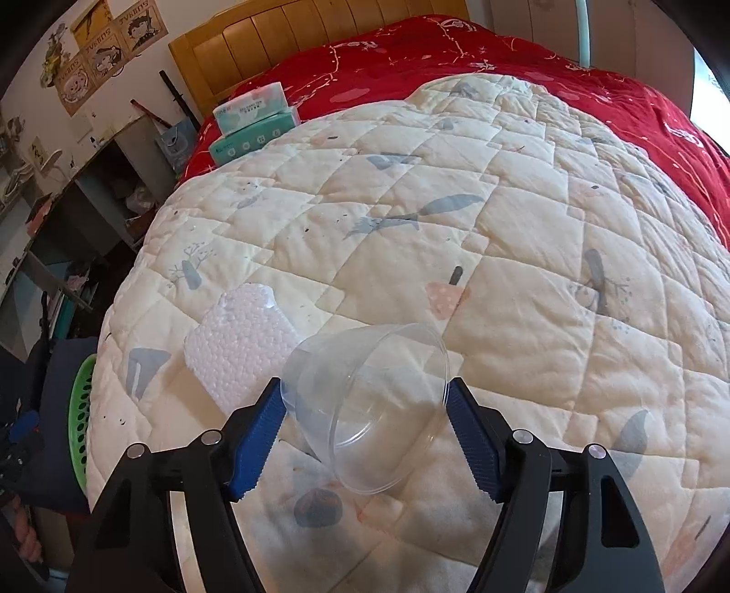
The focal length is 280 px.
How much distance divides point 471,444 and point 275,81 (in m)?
1.32

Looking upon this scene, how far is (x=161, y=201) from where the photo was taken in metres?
1.12

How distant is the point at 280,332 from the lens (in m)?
0.13

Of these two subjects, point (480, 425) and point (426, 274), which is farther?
point (426, 274)

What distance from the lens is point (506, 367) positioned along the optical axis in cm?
11.9

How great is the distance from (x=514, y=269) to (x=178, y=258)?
0.908 ft

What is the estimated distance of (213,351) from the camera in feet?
0.44

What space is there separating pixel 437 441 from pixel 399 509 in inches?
1.36

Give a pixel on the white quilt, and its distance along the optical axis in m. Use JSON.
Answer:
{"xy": [456, 227], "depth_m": 0.173}

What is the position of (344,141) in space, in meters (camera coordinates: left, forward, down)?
(0.023, 0.288, -0.200)

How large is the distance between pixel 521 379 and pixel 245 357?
134mm

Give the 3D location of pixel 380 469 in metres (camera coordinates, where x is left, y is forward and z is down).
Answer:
(-0.007, 0.110, 0.070)

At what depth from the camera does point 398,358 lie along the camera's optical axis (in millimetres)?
135

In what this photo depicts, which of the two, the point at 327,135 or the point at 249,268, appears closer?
the point at 249,268

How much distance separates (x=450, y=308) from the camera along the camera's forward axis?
0.474 feet

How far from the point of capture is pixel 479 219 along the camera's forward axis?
173mm

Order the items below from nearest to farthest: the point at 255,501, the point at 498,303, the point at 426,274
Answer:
the point at 255,501
the point at 498,303
the point at 426,274

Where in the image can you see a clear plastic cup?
(369, 410)

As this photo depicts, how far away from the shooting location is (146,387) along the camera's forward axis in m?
0.15
